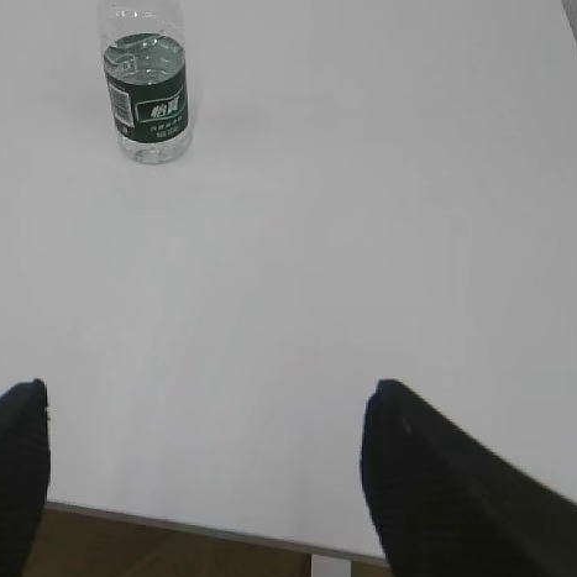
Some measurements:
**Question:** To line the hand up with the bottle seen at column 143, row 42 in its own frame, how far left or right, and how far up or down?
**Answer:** 32 millimetres to the left, then 46 millimetres up

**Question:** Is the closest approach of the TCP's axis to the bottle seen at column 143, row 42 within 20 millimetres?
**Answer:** nope

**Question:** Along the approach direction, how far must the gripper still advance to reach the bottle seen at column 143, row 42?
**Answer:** 334 millimetres

